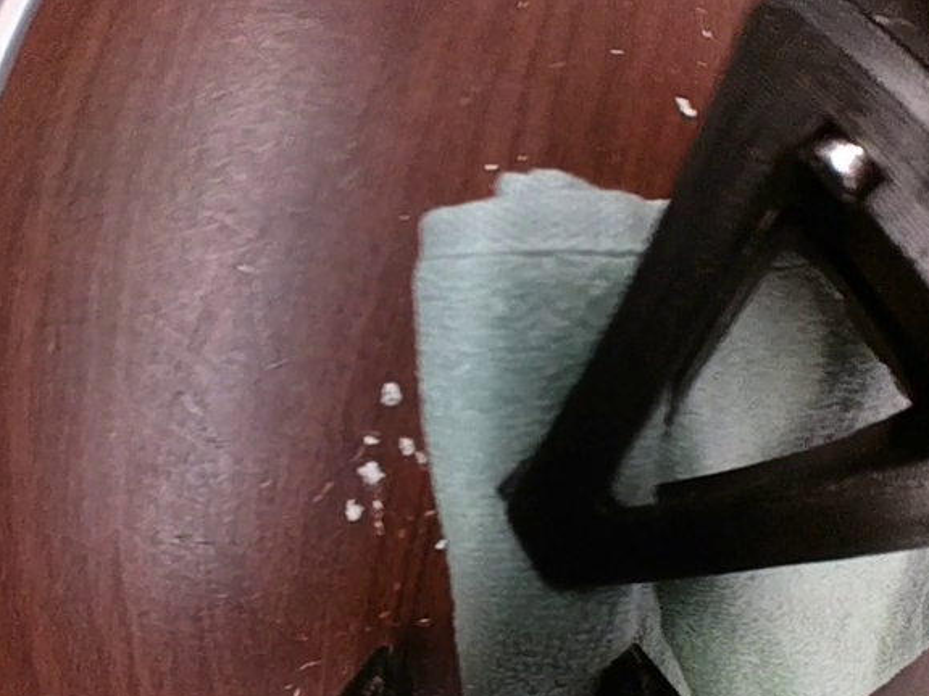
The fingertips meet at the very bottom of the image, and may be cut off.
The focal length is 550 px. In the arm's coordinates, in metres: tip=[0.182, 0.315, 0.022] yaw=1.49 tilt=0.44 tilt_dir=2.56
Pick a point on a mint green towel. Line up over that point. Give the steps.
Mint green towel: at (773, 650)
Spot straight below the gripper: (505, 672)
Offset right in the image ≈ 0.063 m
Offset up in the image ≈ -0.010 m, ignoring height (the point only appears above the landing spot because of the viewpoint)
Image right, in the arm's axes = (cos(yaw), sin(yaw)) = (cos(1.49), sin(1.49)) = (0.081, 0.997)
Image up, in the arm's axes = (-sin(yaw), cos(yaw)) = (-0.997, 0.081)
Move = offset right × image right + offset up × image up = 0.063 × (0.081, 0.997) + (-0.010) × (-0.997, 0.081) = (0.015, 0.062) m
Target = tip + move = (0.182, 0.315) + (0.015, 0.062) = (0.197, 0.377) m
Distance to move = √(0.015² + 0.062²) = 0.064 m
Lined up before the move (within 0.02 m)? 0.064 ≥ 0.02, so no
